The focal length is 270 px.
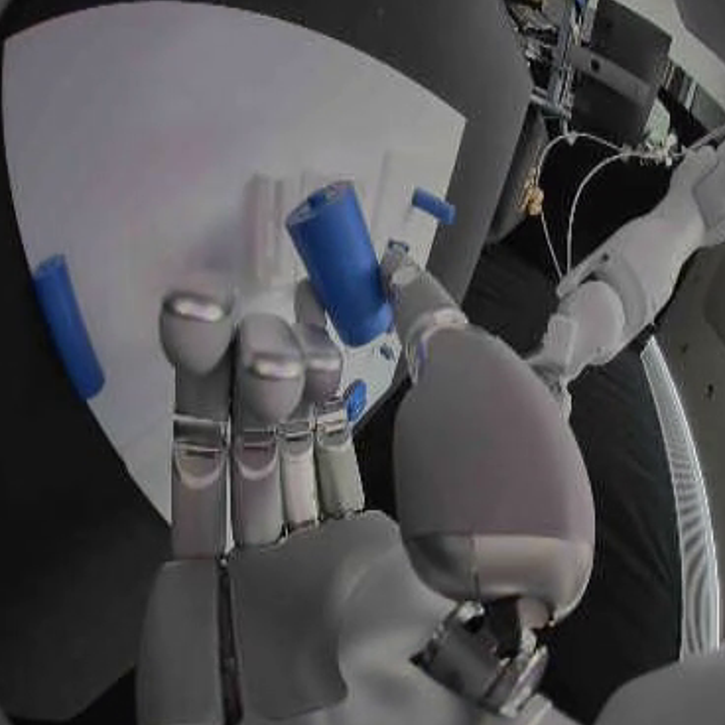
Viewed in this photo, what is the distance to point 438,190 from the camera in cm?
28.2

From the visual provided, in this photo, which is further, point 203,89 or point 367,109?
point 367,109

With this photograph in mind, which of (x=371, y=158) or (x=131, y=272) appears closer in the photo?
(x=131, y=272)

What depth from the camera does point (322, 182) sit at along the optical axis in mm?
155

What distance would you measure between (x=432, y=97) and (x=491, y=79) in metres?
0.174

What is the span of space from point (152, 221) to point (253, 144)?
0.186 ft

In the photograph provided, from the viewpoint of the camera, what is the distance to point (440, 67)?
0.181 metres

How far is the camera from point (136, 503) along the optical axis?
132 mm

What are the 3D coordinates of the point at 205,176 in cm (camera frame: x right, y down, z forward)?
(-7.3, -6.9, 9.9)

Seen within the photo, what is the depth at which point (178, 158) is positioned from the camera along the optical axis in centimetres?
8.5

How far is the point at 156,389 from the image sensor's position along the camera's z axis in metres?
0.125

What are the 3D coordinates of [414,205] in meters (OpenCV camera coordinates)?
(0.051, -0.122, 0.238)

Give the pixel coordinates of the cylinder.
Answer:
(339,263)

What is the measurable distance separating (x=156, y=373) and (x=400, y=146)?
22.2cm

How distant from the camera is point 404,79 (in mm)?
158

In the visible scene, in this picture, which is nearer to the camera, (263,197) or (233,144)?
(233,144)

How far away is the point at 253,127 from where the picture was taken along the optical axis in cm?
10.4

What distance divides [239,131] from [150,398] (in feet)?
0.409
